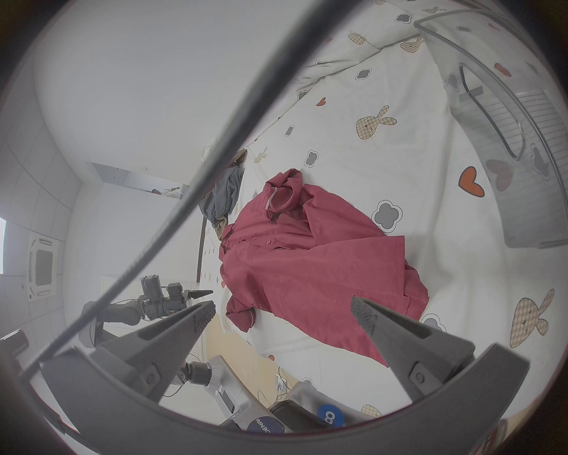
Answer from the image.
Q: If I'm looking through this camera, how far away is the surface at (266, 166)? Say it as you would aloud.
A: fifty-four centimetres
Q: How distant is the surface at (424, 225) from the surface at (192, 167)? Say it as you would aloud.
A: two hundred seventeen centimetres
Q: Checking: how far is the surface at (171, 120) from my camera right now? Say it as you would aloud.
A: ninety-eight centimetres
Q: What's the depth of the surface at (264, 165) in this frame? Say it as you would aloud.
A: fifty-five centimetres
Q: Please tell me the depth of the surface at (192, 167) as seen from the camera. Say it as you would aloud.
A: one hundred sixty-nine centimetres
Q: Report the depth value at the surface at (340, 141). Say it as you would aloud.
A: twenty-nine centimetres
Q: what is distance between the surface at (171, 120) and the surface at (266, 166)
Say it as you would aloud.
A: one hundred twenty-six centimetres
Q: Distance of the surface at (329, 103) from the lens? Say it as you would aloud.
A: thirty-three centimetres
